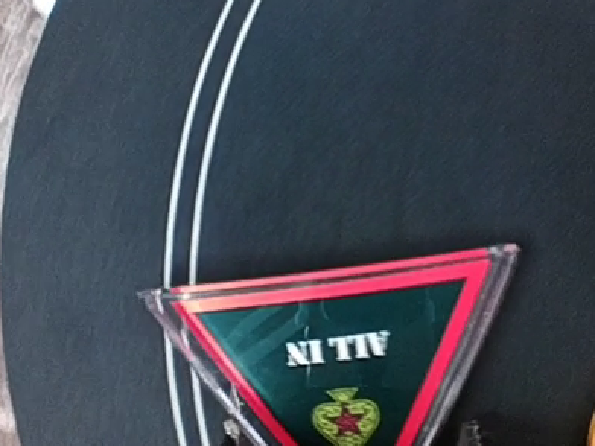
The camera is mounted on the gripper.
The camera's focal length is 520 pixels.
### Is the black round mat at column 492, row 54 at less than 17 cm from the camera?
yes

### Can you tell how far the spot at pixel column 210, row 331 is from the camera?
roughly 9.9 cm

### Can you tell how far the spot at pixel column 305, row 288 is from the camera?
roughly 9.6 cm

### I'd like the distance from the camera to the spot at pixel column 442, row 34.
roughly 9.7 cm

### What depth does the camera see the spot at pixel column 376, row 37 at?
roughly 9.9 cm

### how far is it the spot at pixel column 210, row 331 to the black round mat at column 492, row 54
roughly 7.8 cm

